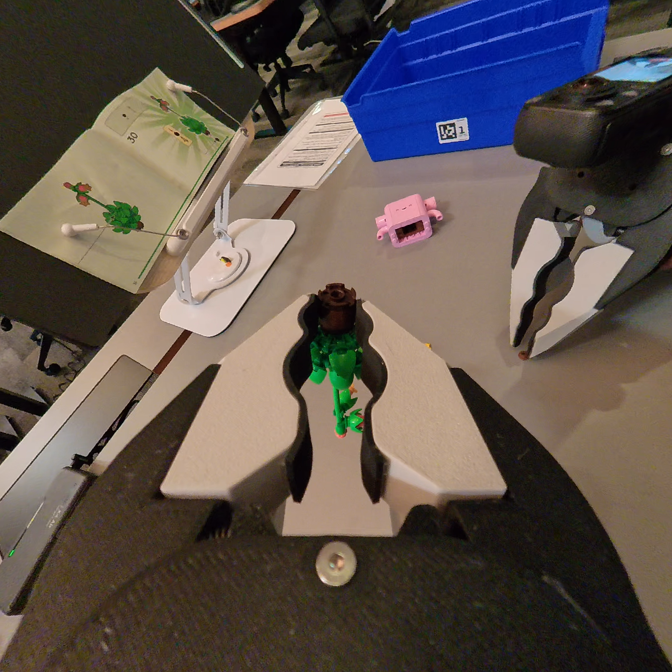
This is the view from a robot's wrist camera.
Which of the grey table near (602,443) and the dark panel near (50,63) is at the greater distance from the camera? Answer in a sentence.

Of the grey table near (602,443) and the dark panel near (50,63), the one sitting further away is the dark panel.

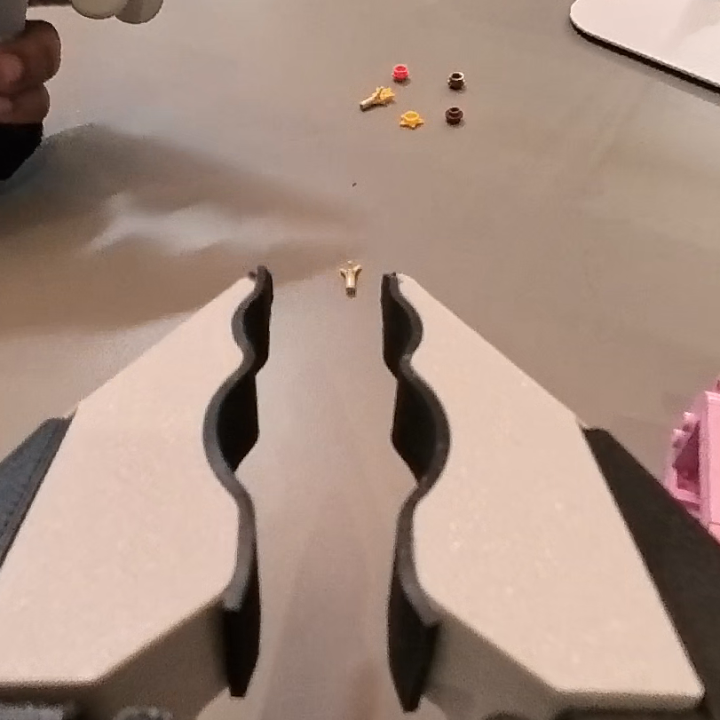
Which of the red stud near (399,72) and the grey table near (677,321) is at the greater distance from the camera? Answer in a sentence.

Of the red stud near (399,72) and the grey table near (677,321), the one sitting further away is the red stud.

